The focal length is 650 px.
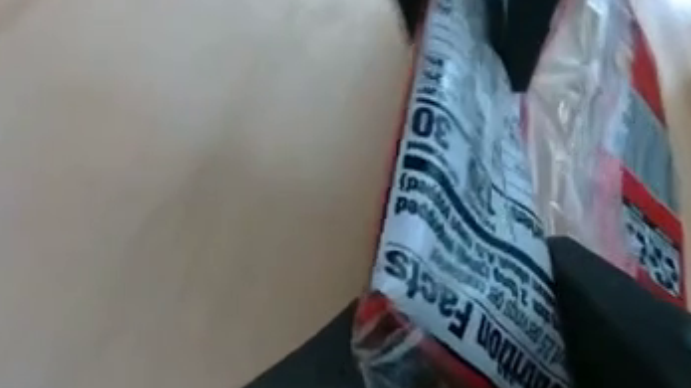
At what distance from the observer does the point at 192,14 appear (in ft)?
0.58

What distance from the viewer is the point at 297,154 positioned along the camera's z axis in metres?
0.16

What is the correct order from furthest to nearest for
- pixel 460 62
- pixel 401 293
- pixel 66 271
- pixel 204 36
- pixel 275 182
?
pixel 204 36, pixel 275 182, pixel 66 271, pixel 460 62, pixel 401 293

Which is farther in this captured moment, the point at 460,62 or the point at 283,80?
the point at 283,80

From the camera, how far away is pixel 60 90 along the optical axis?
0.15 meters

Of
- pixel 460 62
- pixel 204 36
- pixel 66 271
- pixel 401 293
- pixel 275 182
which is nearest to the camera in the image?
pixel 401 293

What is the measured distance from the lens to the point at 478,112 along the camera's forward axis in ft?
0.31

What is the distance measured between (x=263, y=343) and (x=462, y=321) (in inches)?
2.51

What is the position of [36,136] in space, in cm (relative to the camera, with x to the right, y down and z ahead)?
(-6.4, -1.3, 14.4)

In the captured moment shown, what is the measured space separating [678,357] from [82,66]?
143mm

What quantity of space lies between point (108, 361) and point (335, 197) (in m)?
0.06

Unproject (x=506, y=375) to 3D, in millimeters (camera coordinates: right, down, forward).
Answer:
(20, 22, 78)

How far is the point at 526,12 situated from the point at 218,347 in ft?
0.28

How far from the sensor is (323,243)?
0.15 m

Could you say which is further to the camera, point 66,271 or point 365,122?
point 365,122

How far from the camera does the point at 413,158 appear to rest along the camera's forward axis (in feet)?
0.26

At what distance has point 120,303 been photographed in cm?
12.8

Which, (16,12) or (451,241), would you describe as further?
(16,12)

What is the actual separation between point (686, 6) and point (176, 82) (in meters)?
0.22

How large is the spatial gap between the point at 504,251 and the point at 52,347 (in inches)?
3.22

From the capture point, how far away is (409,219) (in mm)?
73

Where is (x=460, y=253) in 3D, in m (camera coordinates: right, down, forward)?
(0.014, 0.007, 0.078)

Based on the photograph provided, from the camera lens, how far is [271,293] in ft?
0.45
